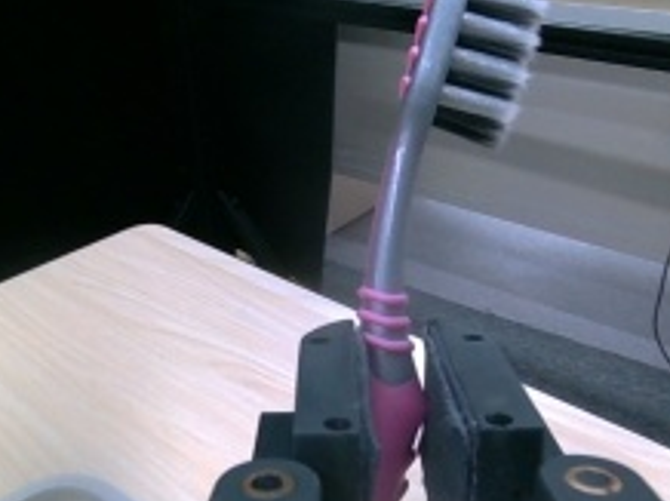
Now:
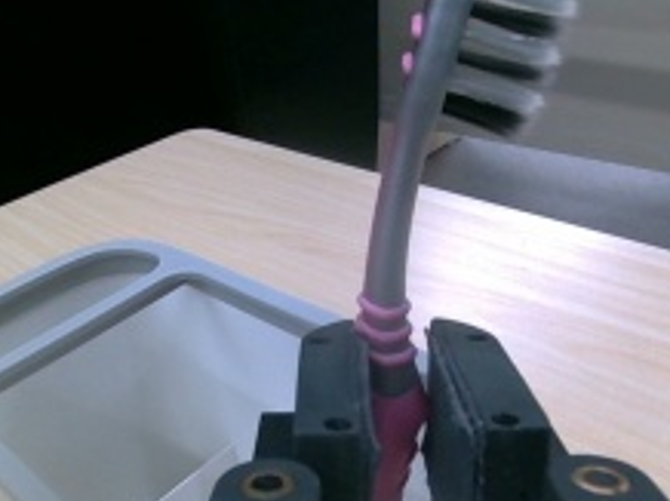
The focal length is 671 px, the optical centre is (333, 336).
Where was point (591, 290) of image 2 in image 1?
hidden
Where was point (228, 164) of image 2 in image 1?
[178, 271]
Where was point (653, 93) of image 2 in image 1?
[589, 173]
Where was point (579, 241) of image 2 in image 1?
hidden
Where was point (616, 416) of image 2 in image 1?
out of view
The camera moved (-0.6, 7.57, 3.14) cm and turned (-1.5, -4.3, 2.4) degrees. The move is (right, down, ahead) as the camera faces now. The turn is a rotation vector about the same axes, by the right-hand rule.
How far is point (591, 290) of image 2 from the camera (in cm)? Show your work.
In image 1: hidden, so can't triangulate
Depth ≈ 35.2 cm
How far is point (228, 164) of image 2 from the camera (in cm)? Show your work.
In image 1: (178, 271)
Lens distortion: small
Without the rotation = (178, 271) rotated by (1.5, 4.3, -2.4) degrees = (227, 260)
Parallax in y = 260 - 164 = 96 px
Pixels from centre = 260 - 336 = -76 px
Depth = (focal length * move down - pixels from centre * move ahead) / parallax = (671 * 7.57 - (-76) * 3.14) / 96 = (5079.47 - (-238.64)) / 96 = 5318.11 / 96 = 55.4 cm
